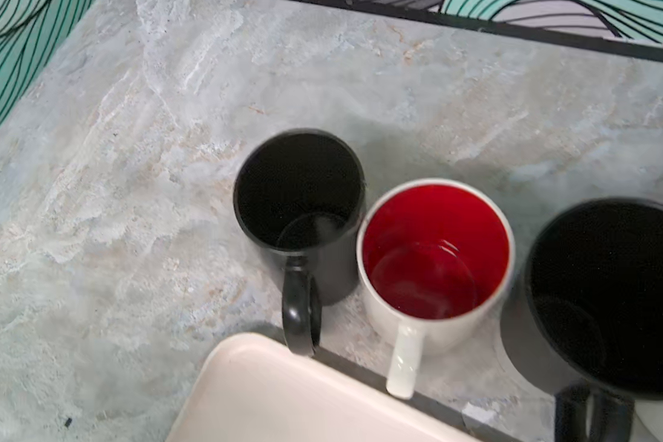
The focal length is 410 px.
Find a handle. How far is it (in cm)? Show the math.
Pixel: (299, 288)
Edge pixels: (301, 256), (301, 355)
Apparent size = 355 - 256 = 99 px
Actual size: about 5.8 cm
Depth = focal length * actual size / apparent size = 410 * 5.8 / 99 = 24.0 cm
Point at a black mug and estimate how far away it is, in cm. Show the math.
Pixel: (279, 188)
Edge pixels: (276, 136), (341, 299)
Apparent size = sqrt((341 - 276)^2 + (299 - 136)^2) = 175 px
Actual size: about 11.4 cm
Depth = focal length * actual size / apparent size = 410 * 11.4 / 175 = 26.7 cm
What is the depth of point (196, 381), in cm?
29.9
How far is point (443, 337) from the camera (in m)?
0.229
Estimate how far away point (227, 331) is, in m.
0.323
